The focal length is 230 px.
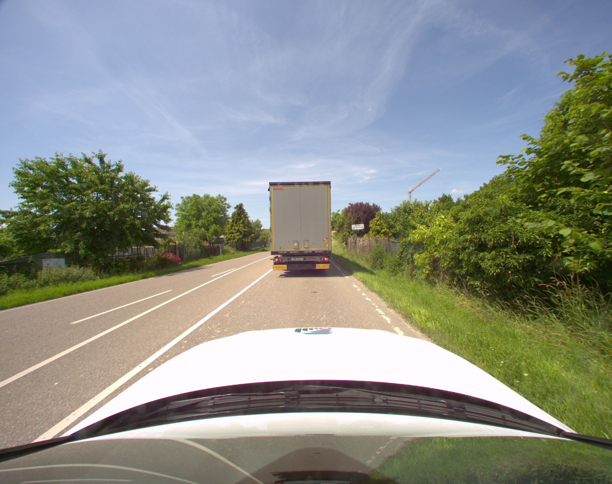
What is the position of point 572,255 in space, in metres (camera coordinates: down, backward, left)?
(0.23, -3.55, -4.07)

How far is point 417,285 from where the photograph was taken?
7.20 m

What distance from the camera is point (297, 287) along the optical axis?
24.3ft

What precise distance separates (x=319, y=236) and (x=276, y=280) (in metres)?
2.48

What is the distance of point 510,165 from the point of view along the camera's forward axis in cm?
434

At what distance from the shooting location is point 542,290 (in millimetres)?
4312

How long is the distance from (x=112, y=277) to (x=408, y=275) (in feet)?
43.1

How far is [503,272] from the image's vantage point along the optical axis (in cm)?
418

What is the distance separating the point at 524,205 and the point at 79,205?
18.1 metres

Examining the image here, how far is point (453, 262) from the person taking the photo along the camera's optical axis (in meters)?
6.12

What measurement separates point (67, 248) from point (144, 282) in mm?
4390

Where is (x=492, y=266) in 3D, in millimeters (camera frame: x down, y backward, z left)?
(460, -4156, -3301)

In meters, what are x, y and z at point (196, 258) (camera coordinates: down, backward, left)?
(1.78, -22.95, 11.40)

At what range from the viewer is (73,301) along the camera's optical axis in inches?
269

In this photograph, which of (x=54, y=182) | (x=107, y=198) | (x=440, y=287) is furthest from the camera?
(x=107, y=198)

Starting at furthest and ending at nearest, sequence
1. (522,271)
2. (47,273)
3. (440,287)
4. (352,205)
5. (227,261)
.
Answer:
(352,205) → (227,261) → (47,273) → (440,287) → (522,271)

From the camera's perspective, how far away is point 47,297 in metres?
7.39

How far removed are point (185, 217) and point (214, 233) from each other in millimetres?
14177

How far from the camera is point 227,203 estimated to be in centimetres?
5359

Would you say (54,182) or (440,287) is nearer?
(440,287)

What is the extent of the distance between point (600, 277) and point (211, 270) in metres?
14.4

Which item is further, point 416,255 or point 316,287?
point 416,255

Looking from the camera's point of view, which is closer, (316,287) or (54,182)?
(316,287)
